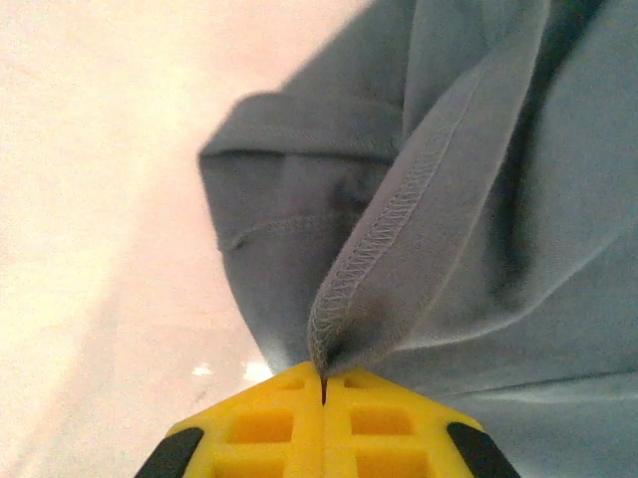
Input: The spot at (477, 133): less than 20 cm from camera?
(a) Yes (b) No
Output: (a)
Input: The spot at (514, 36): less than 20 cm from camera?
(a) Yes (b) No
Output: (a)
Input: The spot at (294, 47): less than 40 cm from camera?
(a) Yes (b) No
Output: (a)
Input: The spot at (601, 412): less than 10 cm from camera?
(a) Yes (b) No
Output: (b)
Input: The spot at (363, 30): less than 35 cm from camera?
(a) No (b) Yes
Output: (b)
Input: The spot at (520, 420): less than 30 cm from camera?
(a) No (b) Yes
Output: (b)
